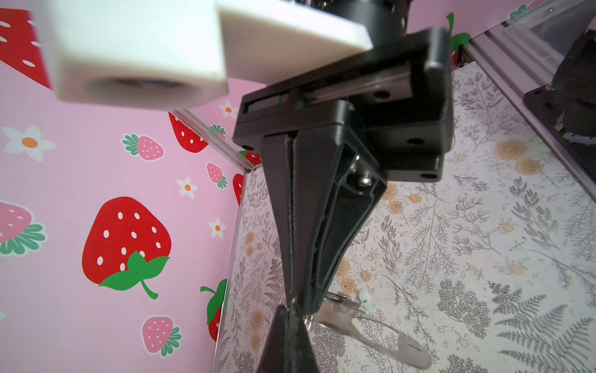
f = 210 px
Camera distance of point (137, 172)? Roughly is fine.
approximately 52 cm
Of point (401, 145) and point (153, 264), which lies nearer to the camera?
point (401, 145)
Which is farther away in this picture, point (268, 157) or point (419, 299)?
point (419, 299)
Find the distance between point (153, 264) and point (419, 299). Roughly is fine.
approximately 56 cm
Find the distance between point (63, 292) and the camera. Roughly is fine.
approximately 37 cm
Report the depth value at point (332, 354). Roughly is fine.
approximately 38 cm
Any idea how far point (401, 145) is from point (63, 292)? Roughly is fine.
approximately 55 cm
